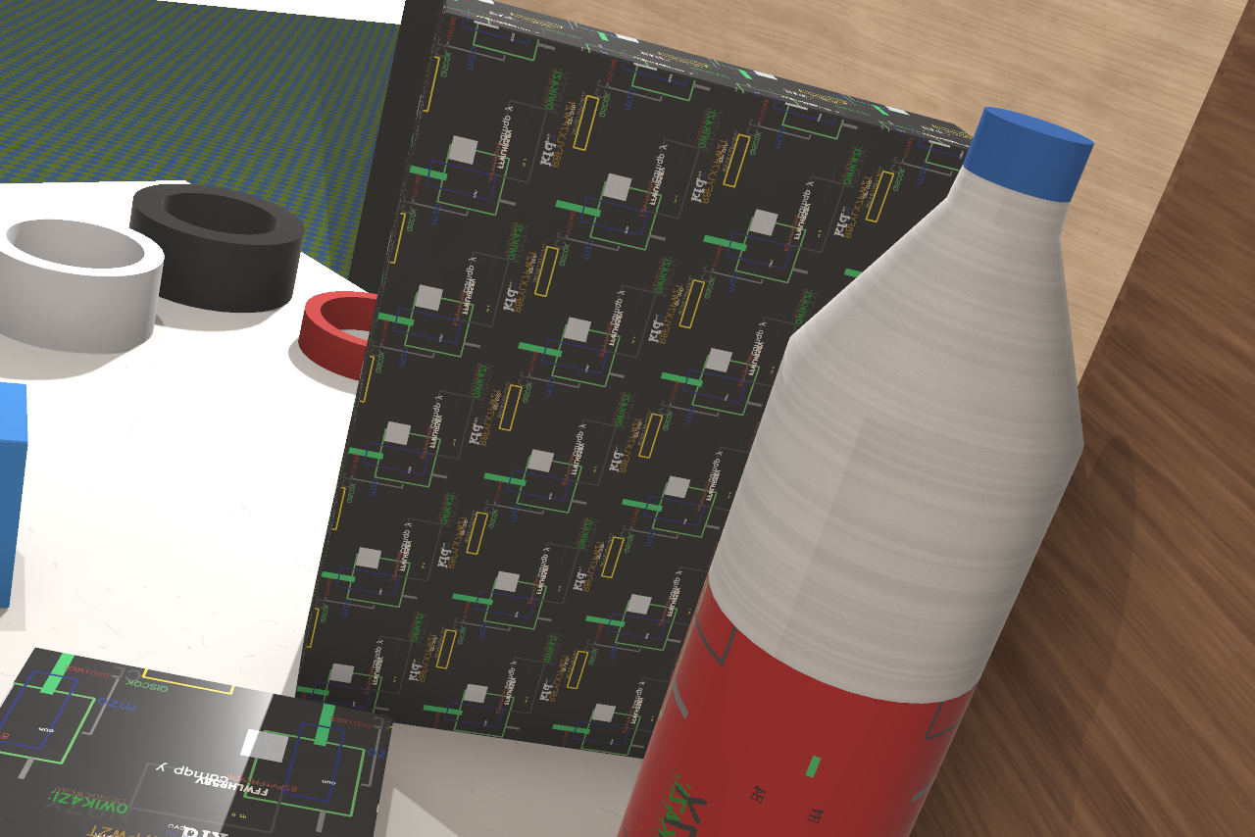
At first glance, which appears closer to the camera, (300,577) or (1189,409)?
(1189,409)

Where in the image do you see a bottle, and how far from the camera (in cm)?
[882,519], 36.2 cm

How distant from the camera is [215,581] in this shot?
2.029 ft

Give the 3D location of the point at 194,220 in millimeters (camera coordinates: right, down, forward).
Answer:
(-301, -138, 953)

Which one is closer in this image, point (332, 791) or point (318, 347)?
point (332, 791)

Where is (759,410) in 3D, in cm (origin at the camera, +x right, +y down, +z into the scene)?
(5.0, -0.3, 52.1)

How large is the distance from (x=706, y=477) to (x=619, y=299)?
8.2 centimetres

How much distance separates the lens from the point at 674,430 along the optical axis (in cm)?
52.0

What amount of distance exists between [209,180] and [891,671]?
3377 mm

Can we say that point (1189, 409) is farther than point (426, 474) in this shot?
No

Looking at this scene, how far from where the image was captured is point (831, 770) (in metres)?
0.39

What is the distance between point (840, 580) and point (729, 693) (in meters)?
0.05

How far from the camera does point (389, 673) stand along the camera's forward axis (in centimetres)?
55.1

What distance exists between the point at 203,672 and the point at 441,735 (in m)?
0.10

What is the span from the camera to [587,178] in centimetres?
47.4

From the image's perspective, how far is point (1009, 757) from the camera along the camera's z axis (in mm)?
403

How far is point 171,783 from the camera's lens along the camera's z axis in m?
0.46

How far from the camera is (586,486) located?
1.725ft
